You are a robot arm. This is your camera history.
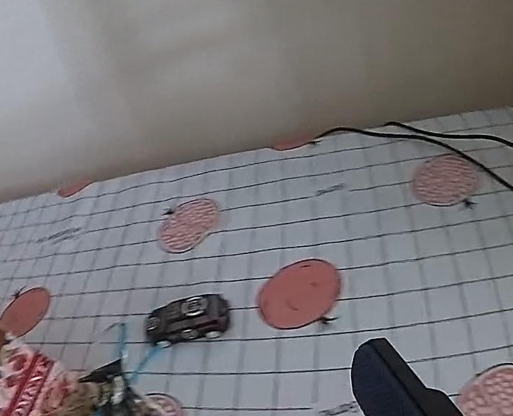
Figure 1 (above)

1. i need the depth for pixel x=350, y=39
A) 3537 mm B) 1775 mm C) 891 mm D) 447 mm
D) 447 mm
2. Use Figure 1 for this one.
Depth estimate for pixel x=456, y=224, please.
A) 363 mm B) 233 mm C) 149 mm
A) 363 mm
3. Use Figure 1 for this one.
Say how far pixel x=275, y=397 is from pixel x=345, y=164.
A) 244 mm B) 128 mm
A) 244 mm
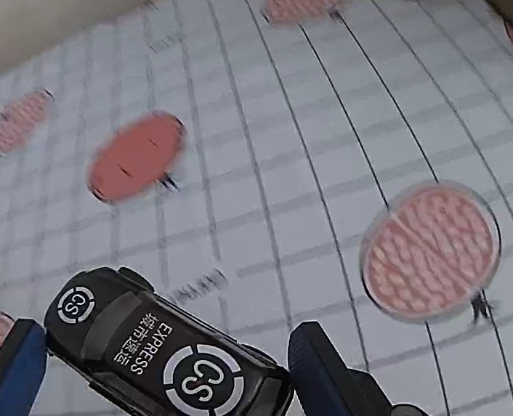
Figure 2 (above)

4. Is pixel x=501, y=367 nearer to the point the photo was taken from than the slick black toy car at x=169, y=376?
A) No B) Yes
A) No
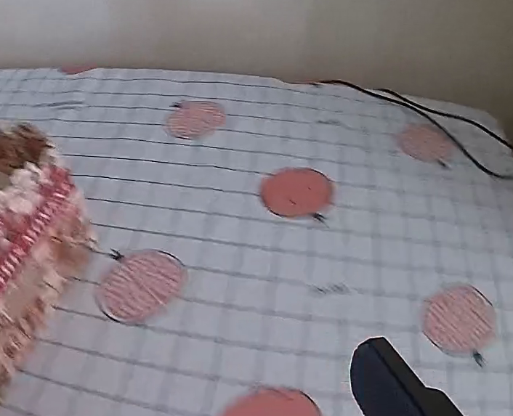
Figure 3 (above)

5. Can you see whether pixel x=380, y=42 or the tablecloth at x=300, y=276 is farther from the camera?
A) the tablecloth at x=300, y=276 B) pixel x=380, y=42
B) pixel x=380, y=42
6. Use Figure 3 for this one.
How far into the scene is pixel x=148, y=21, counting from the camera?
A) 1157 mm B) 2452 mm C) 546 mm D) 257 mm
C) 546 mm
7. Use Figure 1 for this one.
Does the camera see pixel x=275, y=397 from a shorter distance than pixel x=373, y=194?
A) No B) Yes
B) Yes
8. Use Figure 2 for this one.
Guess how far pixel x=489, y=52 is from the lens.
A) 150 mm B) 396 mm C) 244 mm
C) 244 mm
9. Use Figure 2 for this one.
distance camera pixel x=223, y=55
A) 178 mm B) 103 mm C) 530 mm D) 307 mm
D) 307 mm
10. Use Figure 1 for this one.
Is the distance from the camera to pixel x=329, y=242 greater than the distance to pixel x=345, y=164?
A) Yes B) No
B) No
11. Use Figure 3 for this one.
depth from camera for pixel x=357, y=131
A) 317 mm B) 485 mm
B) 485 mm
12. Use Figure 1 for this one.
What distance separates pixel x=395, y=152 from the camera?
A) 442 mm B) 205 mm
A) 442 mm
